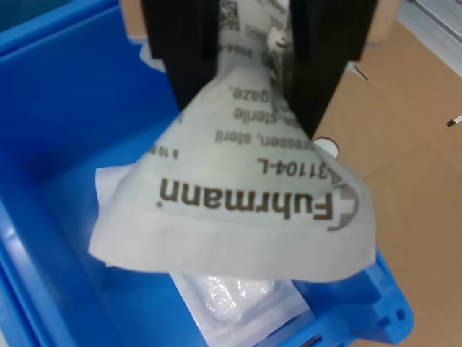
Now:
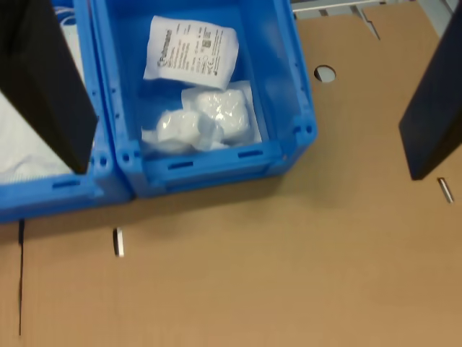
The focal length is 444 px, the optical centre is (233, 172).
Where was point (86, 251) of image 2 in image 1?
out of view
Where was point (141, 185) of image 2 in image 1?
out of view
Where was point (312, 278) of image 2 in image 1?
out of view
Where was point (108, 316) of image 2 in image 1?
out of view
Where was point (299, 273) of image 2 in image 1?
out of view
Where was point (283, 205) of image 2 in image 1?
out of view
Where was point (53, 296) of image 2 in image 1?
out of view
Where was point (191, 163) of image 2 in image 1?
out of view
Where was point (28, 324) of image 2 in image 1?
out of view
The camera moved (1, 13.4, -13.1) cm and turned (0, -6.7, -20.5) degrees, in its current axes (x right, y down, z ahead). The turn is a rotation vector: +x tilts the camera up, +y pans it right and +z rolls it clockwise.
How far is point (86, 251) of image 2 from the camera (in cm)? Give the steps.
Same point in image 1: out of view, so can't triangulate
Estimated depth ~ 38.9 cm
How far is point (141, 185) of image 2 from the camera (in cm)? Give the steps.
Same point in image 1: out of view, so can't triangulate
Estimated depth ~ 35.7 cm
